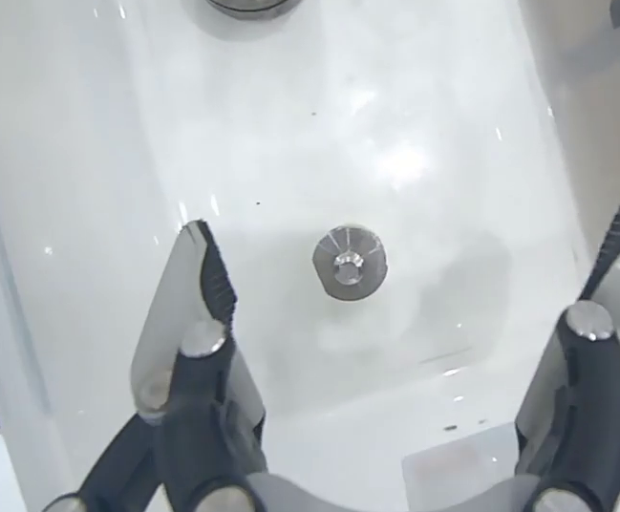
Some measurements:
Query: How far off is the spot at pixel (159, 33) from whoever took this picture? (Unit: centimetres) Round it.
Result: That's 19 cm.
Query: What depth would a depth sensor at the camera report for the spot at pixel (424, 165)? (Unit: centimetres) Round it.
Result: I'd say 19 cm.
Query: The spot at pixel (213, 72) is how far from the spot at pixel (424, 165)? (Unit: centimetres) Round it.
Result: My estimate is 10 cm.
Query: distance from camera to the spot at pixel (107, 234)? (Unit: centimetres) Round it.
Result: The camera is 20 cm from the spot at pixel (107, 234).
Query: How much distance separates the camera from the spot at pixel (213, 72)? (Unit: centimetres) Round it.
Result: 19 cm from the camera.
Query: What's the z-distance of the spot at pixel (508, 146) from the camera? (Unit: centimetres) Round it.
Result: That's 18 cm.
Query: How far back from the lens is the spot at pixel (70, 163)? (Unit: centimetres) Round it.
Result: It's roughly 20 cm from the lens.
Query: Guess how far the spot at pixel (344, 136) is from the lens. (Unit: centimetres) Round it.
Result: The spot at pixel (344, 136) sits about 19 cm away.
